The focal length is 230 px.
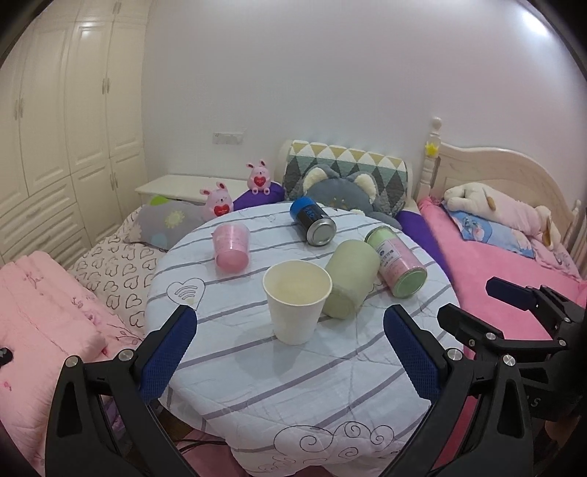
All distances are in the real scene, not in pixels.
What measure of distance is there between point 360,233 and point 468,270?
20.40 inches

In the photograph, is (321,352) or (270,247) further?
(270,247)

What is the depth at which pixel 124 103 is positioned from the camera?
1236 millimetres

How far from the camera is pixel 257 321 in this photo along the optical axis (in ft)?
0.930

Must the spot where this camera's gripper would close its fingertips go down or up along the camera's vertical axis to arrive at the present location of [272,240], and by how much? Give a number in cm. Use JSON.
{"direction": "up", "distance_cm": 3.6}

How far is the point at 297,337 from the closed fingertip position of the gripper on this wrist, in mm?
139

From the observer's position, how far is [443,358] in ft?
0.198

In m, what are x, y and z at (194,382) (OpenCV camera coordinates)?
(-0.104, 0.156, 0.199)

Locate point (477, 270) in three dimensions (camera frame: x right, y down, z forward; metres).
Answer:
(0.703, 0.109, 0.617)

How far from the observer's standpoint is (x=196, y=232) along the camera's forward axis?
0.463 m

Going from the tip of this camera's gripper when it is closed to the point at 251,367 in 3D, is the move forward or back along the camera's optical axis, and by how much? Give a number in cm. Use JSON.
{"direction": "forward", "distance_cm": 9.4}

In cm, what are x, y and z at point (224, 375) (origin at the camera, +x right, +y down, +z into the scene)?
(-7.1, 14.8, 21.0)

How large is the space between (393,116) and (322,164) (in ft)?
1.684

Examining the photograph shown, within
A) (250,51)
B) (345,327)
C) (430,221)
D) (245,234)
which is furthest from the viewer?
(250,51)

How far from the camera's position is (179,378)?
200mm

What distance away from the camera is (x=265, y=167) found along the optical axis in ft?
3.410

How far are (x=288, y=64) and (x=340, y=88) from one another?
34.1cm

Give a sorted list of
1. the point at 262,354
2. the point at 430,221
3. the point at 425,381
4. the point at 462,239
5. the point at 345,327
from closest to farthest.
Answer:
the point at 425,381, the point at 262,354, the point at 345,327, the point at 462,239, the point at 430,221

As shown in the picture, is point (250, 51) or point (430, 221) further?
point (250, 51)

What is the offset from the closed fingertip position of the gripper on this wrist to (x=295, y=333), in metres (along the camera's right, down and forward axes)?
(0.008, 0.069, 0.109)

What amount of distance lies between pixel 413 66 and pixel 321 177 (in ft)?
2.862

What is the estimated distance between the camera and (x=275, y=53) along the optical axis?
3.297 ft

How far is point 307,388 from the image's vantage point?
0.205 meters

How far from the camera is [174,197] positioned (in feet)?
4.251

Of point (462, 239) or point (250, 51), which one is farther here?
point (250, 51)

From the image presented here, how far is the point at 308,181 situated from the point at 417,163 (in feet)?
2.212

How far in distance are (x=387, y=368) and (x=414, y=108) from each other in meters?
1.289
